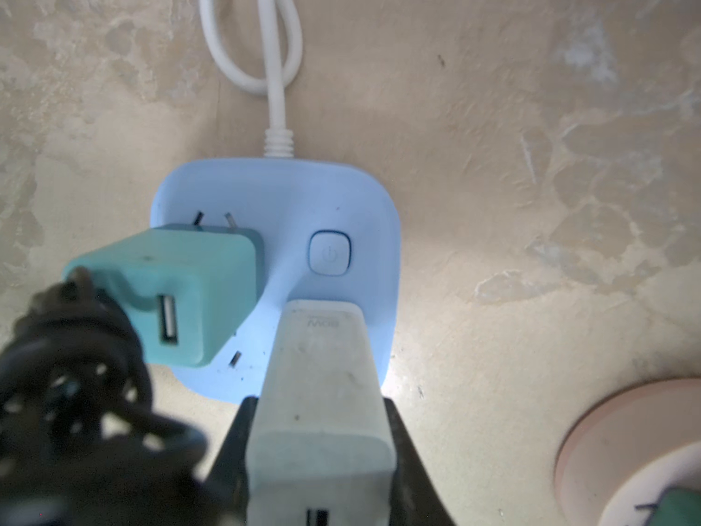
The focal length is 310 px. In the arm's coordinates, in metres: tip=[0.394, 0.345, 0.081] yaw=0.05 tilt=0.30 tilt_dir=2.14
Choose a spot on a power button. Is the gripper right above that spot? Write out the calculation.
Power button: pixel (329, 254)
Where the gripper would land: (312, 423)
Offset right in the image ≈ 0.002 m
Offset up in the image ≈ 0.041 m
Image right, in the arm's axes = (cos(yaw), sin(yaw)) = (cos(0.05), sin(0.05)) = (0.999, 0.050)
Image up, in the arm's axes = (-sin(yaw), cos(yaw)) = (-0.050, 0.999)
Move = offset right × image right + offset up × image up = 0.002 × (0.999, 0.050) + 0.041 × (-0.050, 0.999) = (0.000, 0.041) m
New position = tip + move = (0.394, 0.345) + (0.000, 0.041) = (0.394, 0.386) m
Distance to move = √(0.000² + 0.041²) = 0.041 m
Lined up (within 0.02 m)? 0.041 ≥ 0.02, so no
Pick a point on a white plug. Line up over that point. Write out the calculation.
White plug: pixel (319, 393)
Where the gripper would land: (312, 423)
Offset right in the image ≈ 0.004 m
Offset up in the image ≈ 0.019 m
Image right, in the arm's axes = (cos(yaw), sin(yaw)) = (cos(0.05), sin(0.05)) = (0.999, 0.050)
Image up, in the arm's axes = (-sin(yaw), cos(yaw)) = (-0.050, 0.999)
Move = offset right × image right + offset up × image up = 0.004 × (0.999, 0.050) + 0.019 × (-0.050, 0.999) = (0.003, 0.019) m
New position = tip + move = (0.394, 0.345) + (0.003, 0.019) = (0.397, 0.364) m
Distance to move = √(0.003² + 0.019²) = 0.019 m
Lined up already (within 0.02 m)? 0.019 < 0.02, so yes
